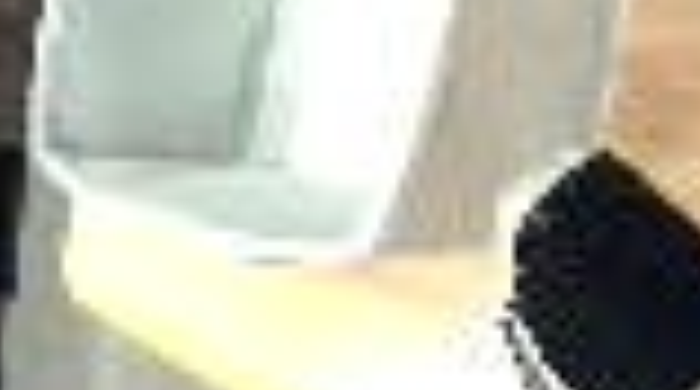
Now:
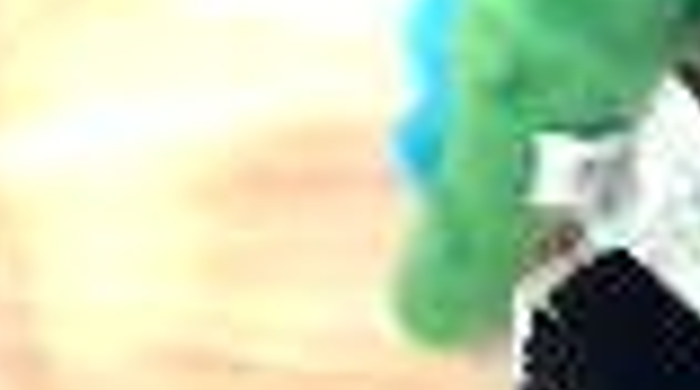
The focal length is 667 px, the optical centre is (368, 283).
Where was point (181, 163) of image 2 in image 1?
out of view
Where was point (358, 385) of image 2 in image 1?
out of view
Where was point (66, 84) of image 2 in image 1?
out of view
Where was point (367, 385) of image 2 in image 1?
out of view
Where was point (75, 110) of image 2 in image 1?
out of view
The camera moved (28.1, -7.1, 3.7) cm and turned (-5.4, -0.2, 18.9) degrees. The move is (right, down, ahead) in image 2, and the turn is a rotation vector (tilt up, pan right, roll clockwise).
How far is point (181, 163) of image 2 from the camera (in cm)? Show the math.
Same point in image 1: out of view, so can't triangulate
Depth by eye: about 18.0 cm
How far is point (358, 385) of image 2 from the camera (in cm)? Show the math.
Same point in image 1: out of view, so can't triangulate
Depth by eye: about 17.3 cm
